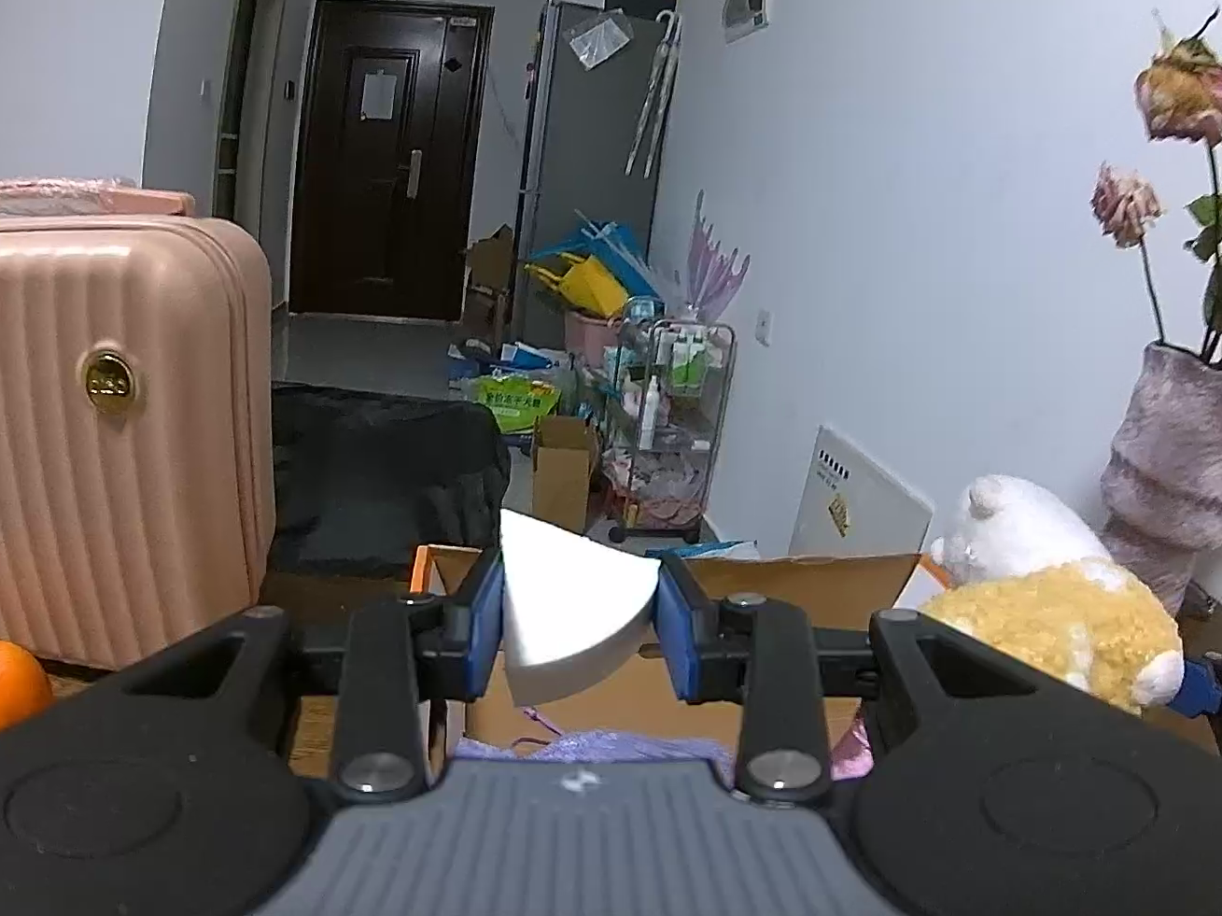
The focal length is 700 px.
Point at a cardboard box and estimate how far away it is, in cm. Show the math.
Pixel: (564, 450)
Opposite edges: (532, 469), (590, 477)
Apparent size = sqrt((590 - 532)^2 + (477 - 469)^2) = 59 px
True size ≈ 17.4 cm
Depth = focal length * true size / apparent size = 700 * 17.4 / 59 = 206.4 cm
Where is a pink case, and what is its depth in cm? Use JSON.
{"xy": [55, 391], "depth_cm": 24.2}
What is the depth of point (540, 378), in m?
2.732
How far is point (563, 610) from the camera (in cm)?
13.1
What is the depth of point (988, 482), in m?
0.214
